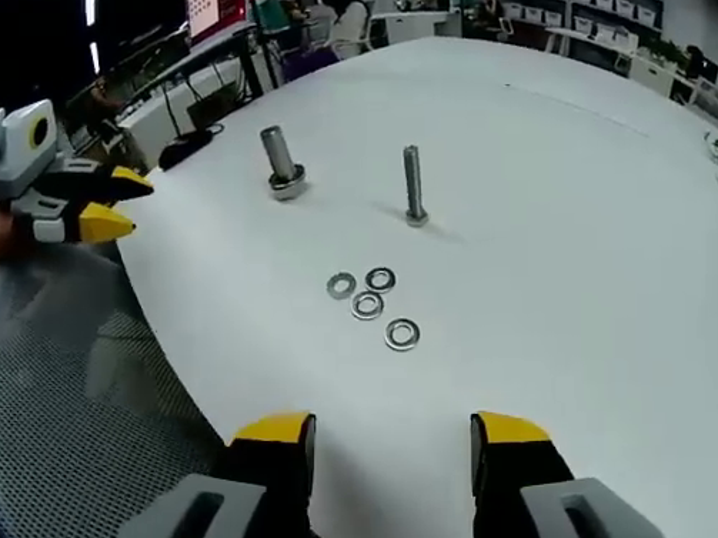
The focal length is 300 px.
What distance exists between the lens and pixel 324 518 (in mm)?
107

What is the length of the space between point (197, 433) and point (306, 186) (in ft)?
0.753

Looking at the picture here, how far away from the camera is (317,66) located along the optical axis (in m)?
1.986

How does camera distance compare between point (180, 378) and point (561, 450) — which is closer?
point (561, 450)

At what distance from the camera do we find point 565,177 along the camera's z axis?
22.4cm

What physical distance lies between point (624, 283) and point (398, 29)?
3.805 m

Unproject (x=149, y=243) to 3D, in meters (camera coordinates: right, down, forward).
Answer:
(-0.250, -0.033, 0.294)

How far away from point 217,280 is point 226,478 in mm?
185

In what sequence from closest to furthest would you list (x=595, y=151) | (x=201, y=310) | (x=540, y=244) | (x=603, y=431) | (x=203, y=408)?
(x=603, y=431) < (x=203, y=408) < (x=540, y=244) < (x=201, y=310) < (x=595, y=151)

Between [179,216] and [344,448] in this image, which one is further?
[179,216]

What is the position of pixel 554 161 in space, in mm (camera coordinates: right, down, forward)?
(193, -111, 242)

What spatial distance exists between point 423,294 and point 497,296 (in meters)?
0.045

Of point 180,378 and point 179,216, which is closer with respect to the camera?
point 180,378

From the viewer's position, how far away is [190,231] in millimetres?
281

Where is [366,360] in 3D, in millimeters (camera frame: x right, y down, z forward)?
(4, 50, 159)

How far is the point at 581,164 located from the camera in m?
0.234

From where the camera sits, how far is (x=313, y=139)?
350 mm

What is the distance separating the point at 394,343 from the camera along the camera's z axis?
16.2cm

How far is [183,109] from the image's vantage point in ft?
5.403

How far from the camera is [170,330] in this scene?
0.661ft

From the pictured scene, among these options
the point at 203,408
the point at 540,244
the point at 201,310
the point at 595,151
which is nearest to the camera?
the point at 203,408

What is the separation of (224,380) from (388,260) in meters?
0.133

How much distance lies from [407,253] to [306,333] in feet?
0.277
